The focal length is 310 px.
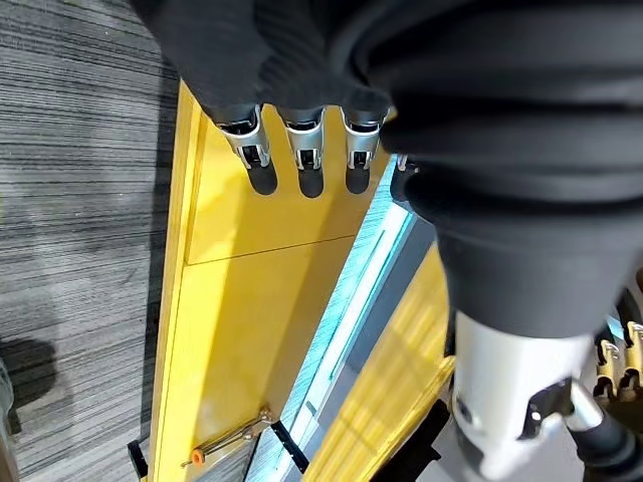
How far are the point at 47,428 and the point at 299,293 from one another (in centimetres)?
66.4

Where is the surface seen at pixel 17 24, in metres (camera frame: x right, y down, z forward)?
(-0.380, -0.287, 0.370)

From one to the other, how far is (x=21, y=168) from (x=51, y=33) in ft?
0.62

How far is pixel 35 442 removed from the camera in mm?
726

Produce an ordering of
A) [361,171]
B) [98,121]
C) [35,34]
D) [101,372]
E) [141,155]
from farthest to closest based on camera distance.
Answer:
[101,372] → [141,155] → [98,121] → [35,34] → [361,171]

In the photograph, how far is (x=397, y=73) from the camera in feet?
0.18

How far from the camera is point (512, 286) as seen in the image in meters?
0.06

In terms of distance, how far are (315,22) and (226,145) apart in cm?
40.2

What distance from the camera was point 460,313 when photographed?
0.230 ft

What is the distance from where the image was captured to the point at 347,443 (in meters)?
0.27

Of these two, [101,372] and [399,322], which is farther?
[101,372]

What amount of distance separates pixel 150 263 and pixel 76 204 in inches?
7.42

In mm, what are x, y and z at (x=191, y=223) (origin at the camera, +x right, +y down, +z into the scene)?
(-198, -53, 453)

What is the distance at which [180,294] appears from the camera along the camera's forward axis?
51.2 centimetres

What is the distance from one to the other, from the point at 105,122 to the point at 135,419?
846 millimetres

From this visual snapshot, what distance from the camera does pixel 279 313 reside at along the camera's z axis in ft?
2.50

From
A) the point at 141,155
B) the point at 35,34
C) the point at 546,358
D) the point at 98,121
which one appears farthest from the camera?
the point at 141,155

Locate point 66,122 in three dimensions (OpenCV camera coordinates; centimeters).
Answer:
(-38.2, -20.1, 45.6)

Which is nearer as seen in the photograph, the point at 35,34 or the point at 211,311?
the point at 35,34

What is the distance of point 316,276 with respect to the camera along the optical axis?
0.79 metres

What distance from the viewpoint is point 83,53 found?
429mm

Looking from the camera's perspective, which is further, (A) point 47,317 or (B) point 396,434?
(A) point 47,317

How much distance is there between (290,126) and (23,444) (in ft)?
3.31
